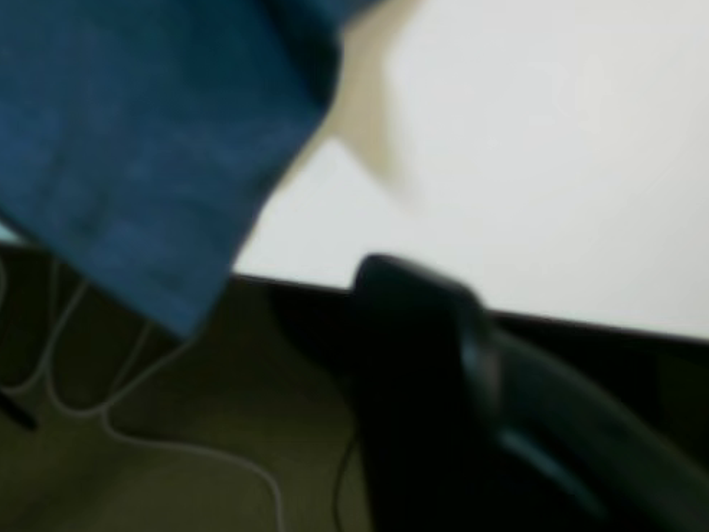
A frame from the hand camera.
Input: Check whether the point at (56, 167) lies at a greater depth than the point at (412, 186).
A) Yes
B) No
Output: B)
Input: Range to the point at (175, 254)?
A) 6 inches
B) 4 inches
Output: A)
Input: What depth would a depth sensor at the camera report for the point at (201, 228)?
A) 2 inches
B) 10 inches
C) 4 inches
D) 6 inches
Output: D)
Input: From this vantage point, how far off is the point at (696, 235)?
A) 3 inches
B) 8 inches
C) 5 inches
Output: B)
